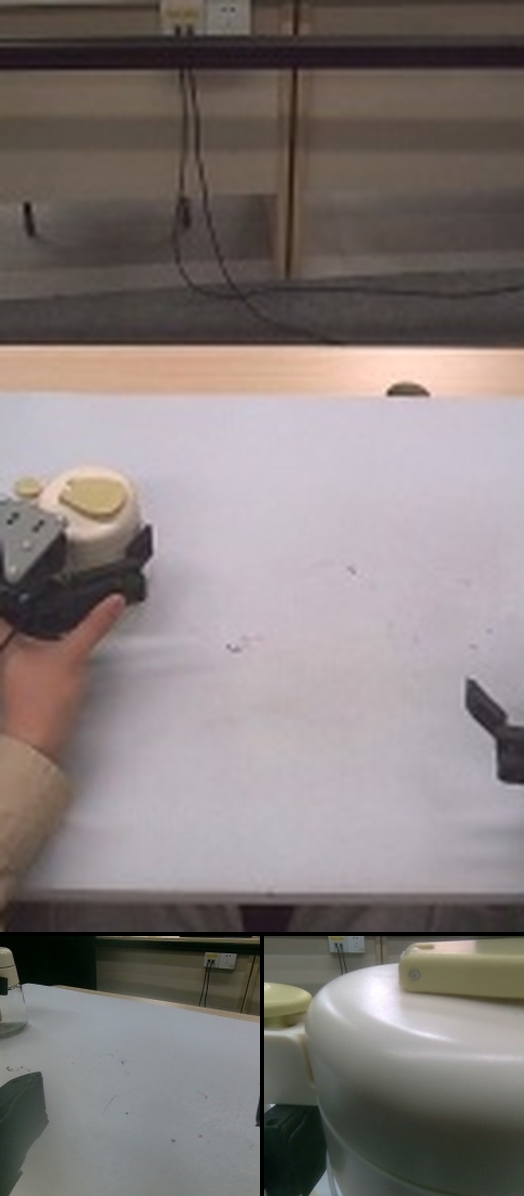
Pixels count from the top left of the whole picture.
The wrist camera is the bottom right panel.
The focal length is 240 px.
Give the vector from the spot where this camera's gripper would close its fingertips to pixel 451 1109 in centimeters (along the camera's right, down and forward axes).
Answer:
(-1.5, 0.0, -6.9)

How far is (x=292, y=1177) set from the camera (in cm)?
7.0

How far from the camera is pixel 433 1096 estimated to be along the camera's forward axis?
4.2 centimetres

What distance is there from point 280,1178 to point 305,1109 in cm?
1.9

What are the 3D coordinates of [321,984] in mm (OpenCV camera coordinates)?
(-369, -420, 1266)

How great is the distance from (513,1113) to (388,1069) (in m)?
0.024

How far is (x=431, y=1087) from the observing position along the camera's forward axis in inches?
1.66

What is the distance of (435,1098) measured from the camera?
4.2 centimetres

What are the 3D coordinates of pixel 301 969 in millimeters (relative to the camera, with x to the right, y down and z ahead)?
(-443, -471, 1208)

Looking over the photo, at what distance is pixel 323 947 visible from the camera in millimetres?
1185

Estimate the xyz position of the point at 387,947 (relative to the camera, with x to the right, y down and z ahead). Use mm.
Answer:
(-35, -635, 1270)

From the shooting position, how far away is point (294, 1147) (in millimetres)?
69

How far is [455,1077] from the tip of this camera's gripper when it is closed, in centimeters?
7.1

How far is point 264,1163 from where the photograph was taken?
68 millimetres

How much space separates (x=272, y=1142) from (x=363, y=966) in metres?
1.344

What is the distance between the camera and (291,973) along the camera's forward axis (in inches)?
47.47

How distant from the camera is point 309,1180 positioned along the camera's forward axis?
0.076 meters
